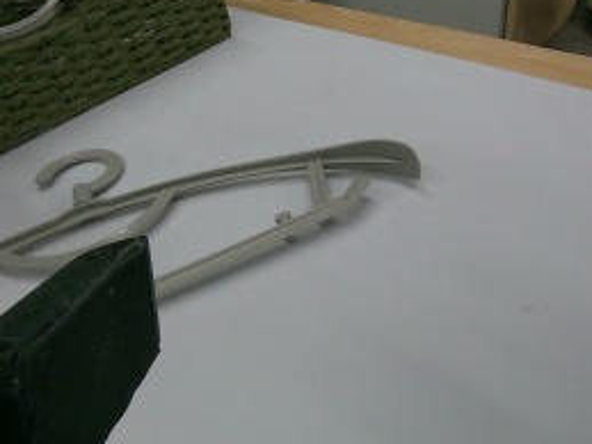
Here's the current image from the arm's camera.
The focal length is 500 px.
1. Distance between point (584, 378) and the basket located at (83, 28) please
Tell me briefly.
Close to 454 mm.
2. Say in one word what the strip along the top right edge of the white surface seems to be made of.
Wood
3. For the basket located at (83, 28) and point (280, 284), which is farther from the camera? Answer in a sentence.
I'd go with the basket located at (83, 28).
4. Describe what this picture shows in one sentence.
A grey plastic clothes hanger lies on a white surface near a green woven basket, with a dark green object in the lower left corner.
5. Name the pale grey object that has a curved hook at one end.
A clothes hanger
